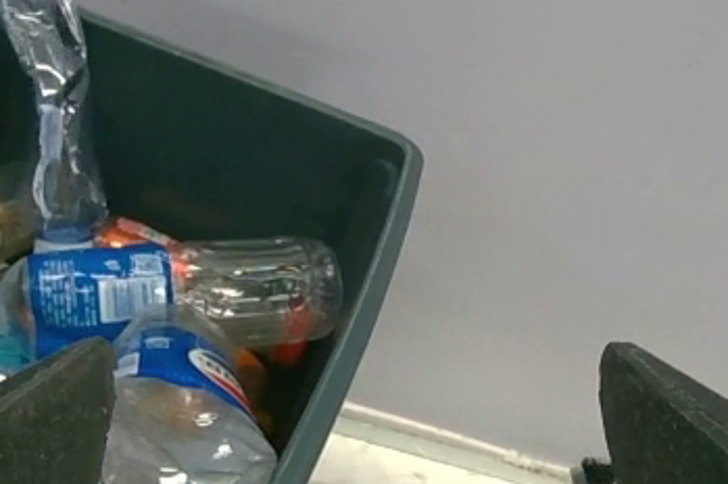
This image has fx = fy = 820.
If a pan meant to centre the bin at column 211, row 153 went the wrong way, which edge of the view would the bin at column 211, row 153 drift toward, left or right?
left
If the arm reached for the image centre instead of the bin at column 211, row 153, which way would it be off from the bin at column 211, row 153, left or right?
right
